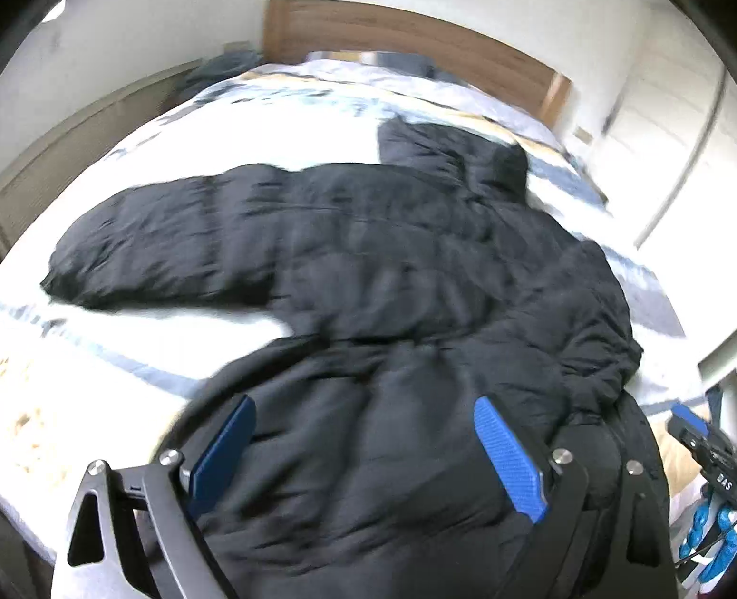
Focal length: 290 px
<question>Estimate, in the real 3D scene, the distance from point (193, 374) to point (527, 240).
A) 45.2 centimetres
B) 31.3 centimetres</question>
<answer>A) 45.2 centimetres</answer>
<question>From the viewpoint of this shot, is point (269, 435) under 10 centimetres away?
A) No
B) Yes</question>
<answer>A) No</answer>
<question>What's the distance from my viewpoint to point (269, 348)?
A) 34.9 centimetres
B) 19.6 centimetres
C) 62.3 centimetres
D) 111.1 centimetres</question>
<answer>B) 19.6 centimetres</answer>
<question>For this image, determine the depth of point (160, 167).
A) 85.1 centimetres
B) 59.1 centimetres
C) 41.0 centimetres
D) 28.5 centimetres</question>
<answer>C) 41.0 centimetres</answer>
